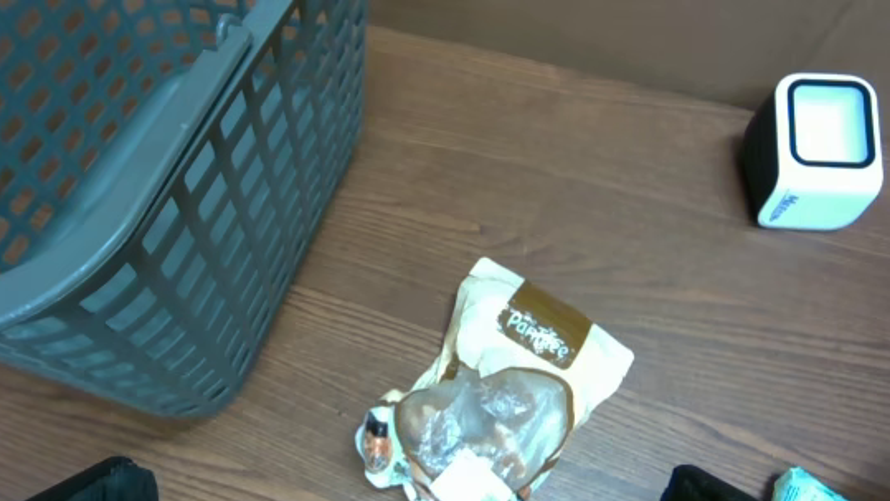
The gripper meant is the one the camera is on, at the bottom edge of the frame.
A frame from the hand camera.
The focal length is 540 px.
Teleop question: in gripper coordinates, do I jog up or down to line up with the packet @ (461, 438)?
down
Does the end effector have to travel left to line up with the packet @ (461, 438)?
Nope
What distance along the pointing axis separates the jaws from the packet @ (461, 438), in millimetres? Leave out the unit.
233
